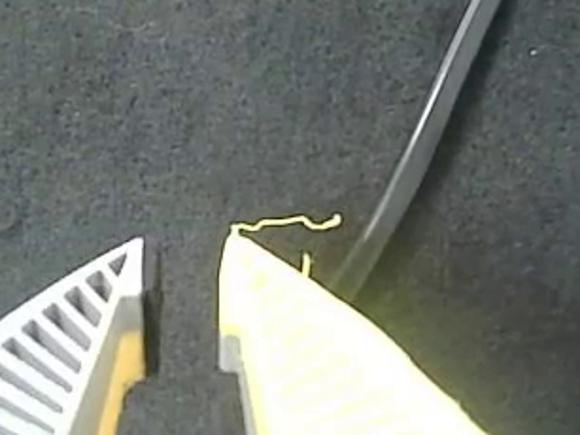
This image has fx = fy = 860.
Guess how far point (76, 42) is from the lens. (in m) around 0.158 m
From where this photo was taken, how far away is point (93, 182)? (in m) around 0.154 m
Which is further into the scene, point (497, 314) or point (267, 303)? point (497, 314)
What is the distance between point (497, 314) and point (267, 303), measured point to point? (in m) around 0.047 m
